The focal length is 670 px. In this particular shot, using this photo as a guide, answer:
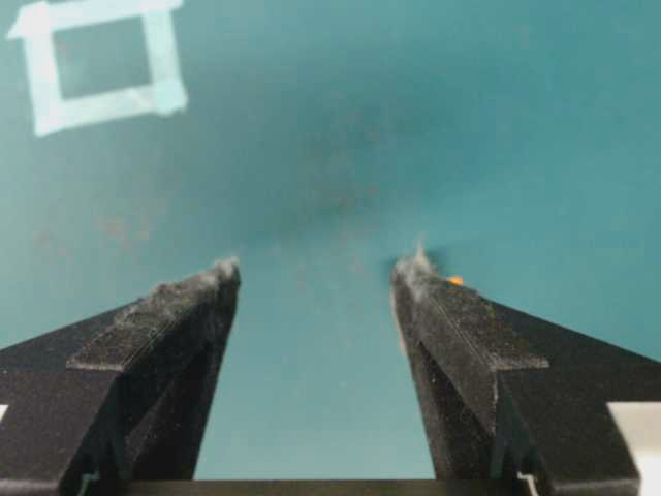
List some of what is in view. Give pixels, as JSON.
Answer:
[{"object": "block", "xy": [454, 280]}]

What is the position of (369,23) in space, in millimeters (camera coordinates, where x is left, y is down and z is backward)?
(-19, -106, -303)

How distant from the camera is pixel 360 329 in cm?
28.2

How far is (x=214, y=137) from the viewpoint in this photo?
29.1cm

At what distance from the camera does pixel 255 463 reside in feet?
0.889

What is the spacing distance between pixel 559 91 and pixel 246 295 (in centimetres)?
16.7

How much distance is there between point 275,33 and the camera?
0.985 feet

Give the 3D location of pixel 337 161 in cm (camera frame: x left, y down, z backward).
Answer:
(-0.5, -4.2, -29.3)

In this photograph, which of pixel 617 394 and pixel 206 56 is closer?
pixel 617 394

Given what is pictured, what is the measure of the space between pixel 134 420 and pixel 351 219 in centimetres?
20.3

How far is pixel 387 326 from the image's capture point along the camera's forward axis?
0.927 ft

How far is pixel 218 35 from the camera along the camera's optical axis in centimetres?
29.9

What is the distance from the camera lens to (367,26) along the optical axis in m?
0.303

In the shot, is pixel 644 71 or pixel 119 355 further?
pixel 644 71

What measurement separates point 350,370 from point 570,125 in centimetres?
14.7

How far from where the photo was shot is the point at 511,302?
28.7 centimetres

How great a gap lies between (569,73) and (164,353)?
0.262 metres

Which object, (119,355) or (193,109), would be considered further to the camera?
(193,109)
